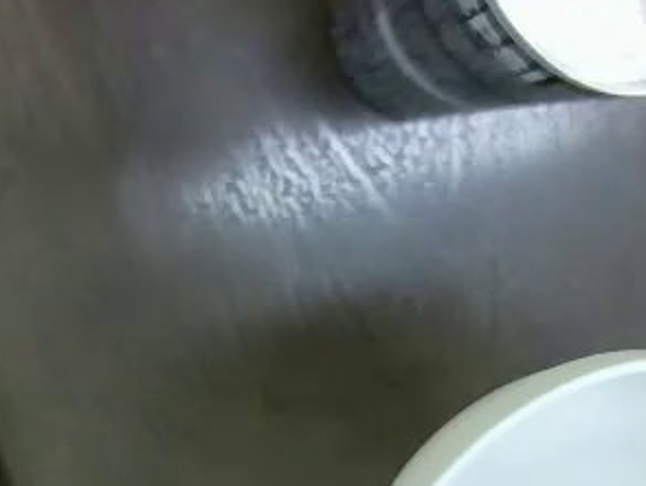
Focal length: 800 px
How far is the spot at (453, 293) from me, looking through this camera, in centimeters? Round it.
24 centimeters
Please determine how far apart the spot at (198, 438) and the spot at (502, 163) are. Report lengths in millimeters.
120 millimeters
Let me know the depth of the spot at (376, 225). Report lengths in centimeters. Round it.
22 centimeters
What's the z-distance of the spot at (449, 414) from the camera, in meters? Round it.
0.24 meters
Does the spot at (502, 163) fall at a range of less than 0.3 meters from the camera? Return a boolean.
true
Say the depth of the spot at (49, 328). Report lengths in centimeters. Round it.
20 centimeters
